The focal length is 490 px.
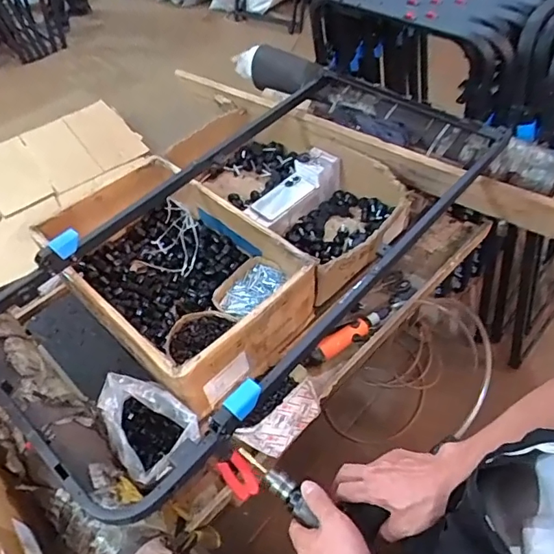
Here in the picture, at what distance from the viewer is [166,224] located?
122.9 cm

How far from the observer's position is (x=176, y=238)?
47.15 inches

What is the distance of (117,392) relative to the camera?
834 millimetres

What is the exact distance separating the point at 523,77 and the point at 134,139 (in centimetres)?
203.2

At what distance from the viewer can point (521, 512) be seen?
404 millimetres

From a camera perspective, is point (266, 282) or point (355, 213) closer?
point (266, 282)

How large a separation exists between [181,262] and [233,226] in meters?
0.158

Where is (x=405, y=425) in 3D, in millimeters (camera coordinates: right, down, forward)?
(414, 481, 1592)

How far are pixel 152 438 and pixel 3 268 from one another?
5.847 ft

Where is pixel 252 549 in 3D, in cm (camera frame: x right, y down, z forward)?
(-7.3, 79.7, 144.1)

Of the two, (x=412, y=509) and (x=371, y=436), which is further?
(x=371, y=436)

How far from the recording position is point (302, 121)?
129.5 cm

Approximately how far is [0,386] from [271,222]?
65.9 centimetres

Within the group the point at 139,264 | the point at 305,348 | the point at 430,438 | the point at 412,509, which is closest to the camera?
the point at 412,509

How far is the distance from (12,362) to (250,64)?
1174 millimetres

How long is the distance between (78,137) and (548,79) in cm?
232.4

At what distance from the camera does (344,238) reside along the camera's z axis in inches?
45.91

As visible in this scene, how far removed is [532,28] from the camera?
0.932 m

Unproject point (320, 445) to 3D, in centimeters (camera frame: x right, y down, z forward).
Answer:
(13.8, 53.7, 157.3)

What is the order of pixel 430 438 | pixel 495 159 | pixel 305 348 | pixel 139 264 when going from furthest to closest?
pixel 430 438, pixel 139 264, pixel 495 159, pixel 305 348

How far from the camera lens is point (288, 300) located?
0.947 m

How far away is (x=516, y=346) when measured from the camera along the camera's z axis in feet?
5.679

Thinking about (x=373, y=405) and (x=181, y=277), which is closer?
(x=181, y=277)
